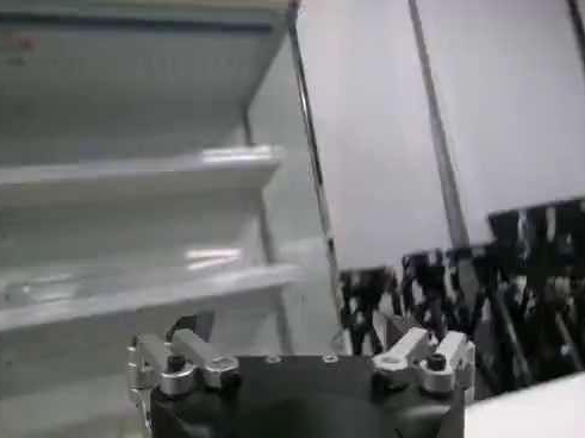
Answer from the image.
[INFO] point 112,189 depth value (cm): 112.8
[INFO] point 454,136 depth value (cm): 213.3
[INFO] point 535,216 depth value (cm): 188.2
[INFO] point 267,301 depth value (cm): 139.3
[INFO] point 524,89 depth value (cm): 235.2
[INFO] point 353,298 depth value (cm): 133.2
